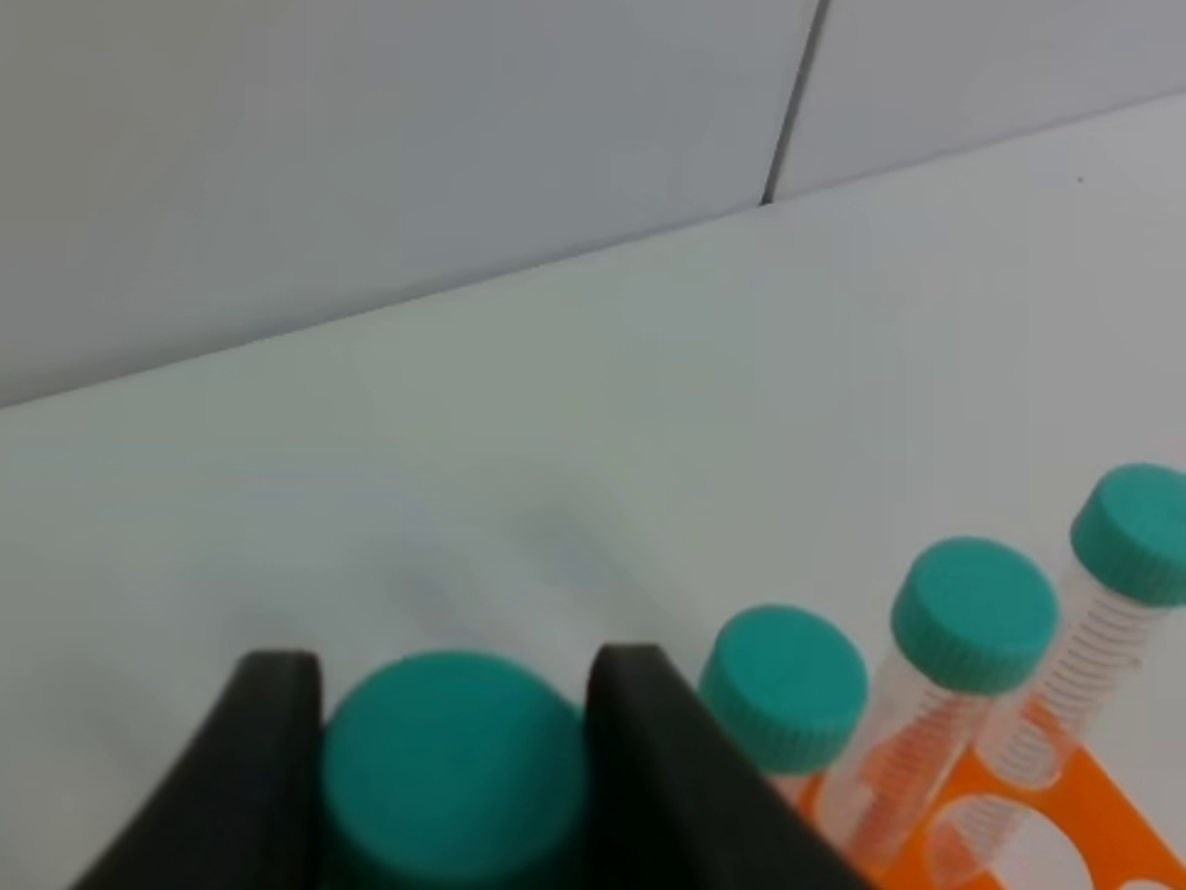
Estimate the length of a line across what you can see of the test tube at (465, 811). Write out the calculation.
Actual size ≈ 1.8 cm
Edge pixels: (324, 811), (584, 811)
Size in the image = 584 − 324 = 260 px
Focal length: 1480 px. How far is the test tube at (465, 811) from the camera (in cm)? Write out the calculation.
Depth = focal length × actual size / size in the image = 1480 × 1.8 / 260 = 10.2 cm
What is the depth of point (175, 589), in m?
0.353
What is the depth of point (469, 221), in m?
0.431
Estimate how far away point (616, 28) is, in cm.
40.5
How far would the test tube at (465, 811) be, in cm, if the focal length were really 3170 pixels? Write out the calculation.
Depth = focal length × actual size / size in the image = 3170 × 1.8 / 260 = 21.9 cm
